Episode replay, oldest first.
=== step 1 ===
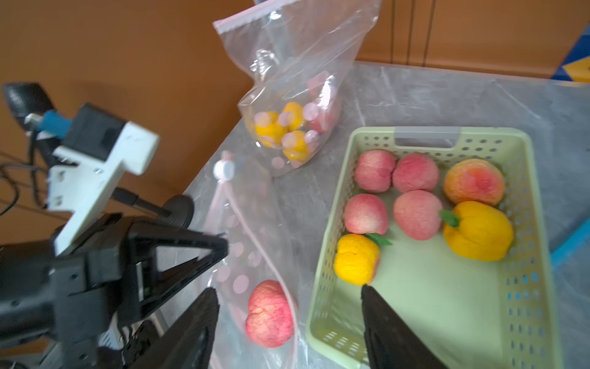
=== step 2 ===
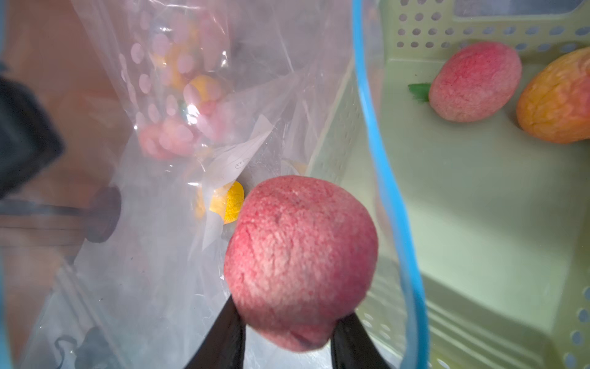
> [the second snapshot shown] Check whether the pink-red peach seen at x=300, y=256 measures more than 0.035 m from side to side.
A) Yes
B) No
A
